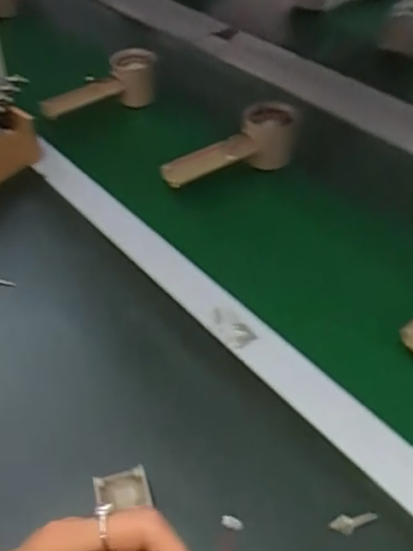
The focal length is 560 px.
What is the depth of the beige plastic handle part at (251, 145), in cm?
61.0
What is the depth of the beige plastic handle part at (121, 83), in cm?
71.9
